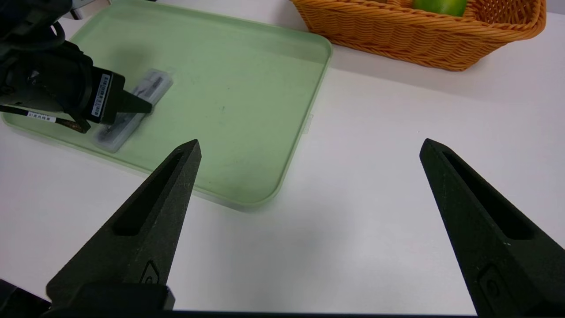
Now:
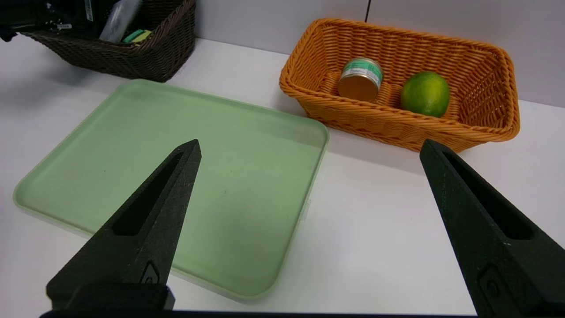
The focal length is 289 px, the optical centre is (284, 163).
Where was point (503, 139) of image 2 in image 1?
[527, 37]
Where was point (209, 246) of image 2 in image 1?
[207, 159]
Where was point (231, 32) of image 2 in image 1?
out of view
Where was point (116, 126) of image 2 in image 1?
[105, 47]
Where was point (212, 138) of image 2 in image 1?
[208, 56]
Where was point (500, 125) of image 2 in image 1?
[524, 21]
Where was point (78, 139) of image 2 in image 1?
hidden
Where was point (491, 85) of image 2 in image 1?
out of view
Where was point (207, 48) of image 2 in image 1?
out of view
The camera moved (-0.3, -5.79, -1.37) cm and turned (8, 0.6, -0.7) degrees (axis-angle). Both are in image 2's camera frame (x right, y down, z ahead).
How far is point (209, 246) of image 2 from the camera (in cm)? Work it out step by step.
In image 1: (207, 159)
Lens distortion: small
With the camera's turn undone = (207, 159) rotated by (-8, -0.6, 0.7) degrees = (203, 199)
Disparity in y = 199 - 246 = -47 px
Pixels from centre = 199 - 163 = 36 px
Depth = (focal length · move down - pixels from centre · move ahead) / disparity = (289 · (-5.79) - 36 · (-1.37)) / (-47) = (-1673.31 - (-49.32)) / (-47) = -1623.99 / (-47) = 34.6 cm
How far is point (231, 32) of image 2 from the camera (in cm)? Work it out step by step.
In image 1: out of view, so can't triangulate
Depth by eye ≈ 58.2 cm
